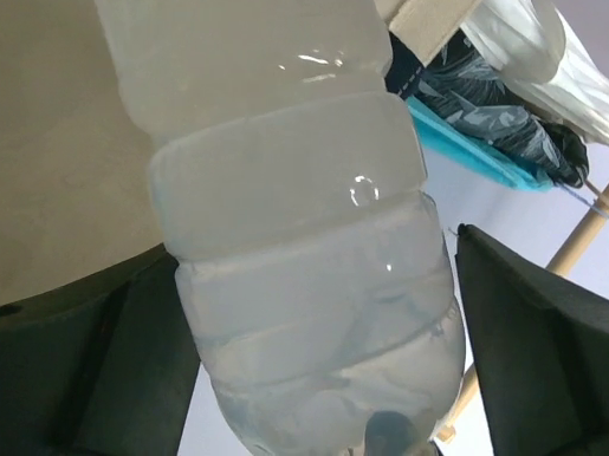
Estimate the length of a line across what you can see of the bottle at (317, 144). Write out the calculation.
True size ≈ 5.6 cm
Endpoints: (152, 193), (410, 118)
Apparent size = sqrt((410 - 152)^2 + (193 - 118)^2) = 269 px
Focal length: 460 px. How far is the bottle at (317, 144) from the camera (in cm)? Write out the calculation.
Depth = focal length * true size / apparent size = 460 * 5.6 / 269 = 9.6 cm
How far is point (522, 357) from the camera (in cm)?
9.0
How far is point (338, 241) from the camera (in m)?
0.090
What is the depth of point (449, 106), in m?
0.457
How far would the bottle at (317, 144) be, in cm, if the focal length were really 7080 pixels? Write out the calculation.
Depth = focal length * true size / apparent size = 7080 * 5.6 / 269 = 147.4 cm
